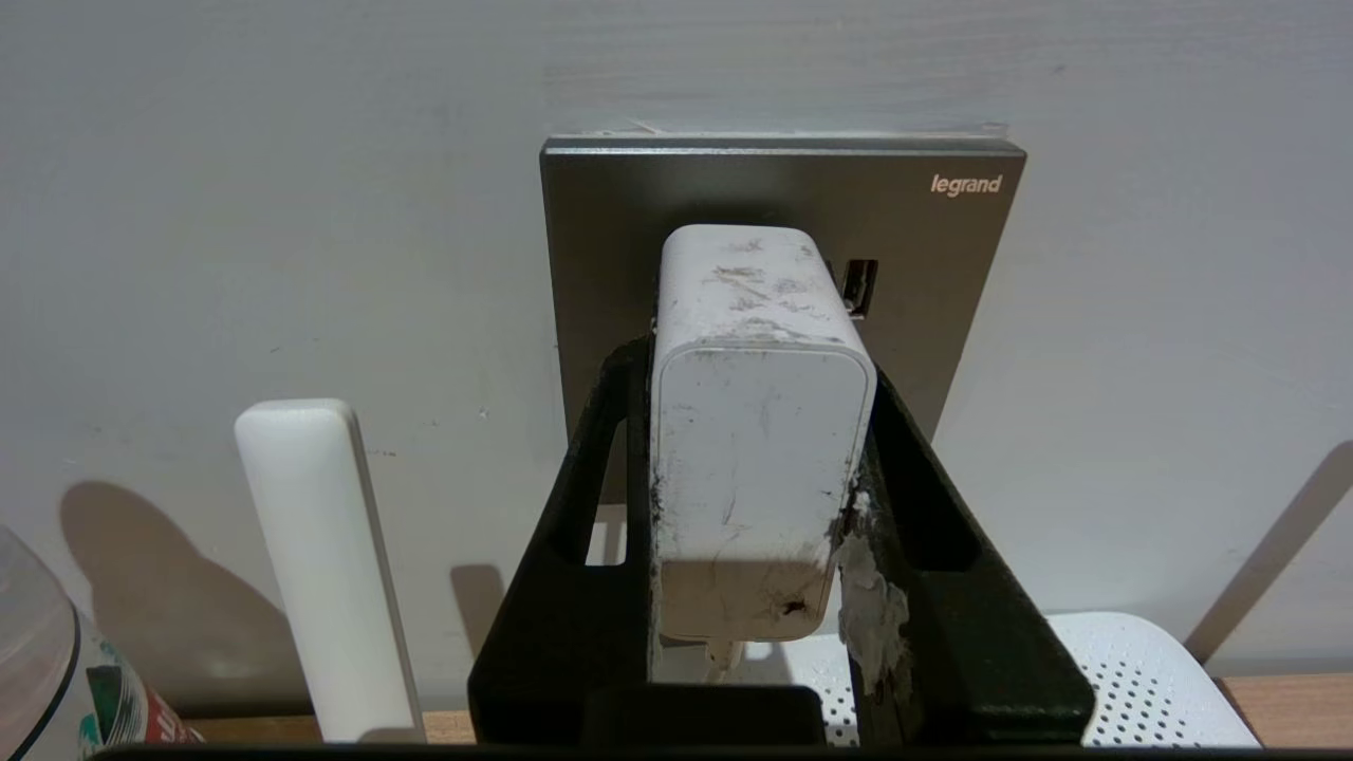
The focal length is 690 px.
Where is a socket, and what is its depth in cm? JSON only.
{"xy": [782, 190], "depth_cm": 12.1}
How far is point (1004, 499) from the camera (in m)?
0.19
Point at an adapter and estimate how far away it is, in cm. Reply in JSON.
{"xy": [755, 423], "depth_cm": 9.3}
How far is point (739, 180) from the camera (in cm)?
11.9
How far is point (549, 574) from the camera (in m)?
0.08
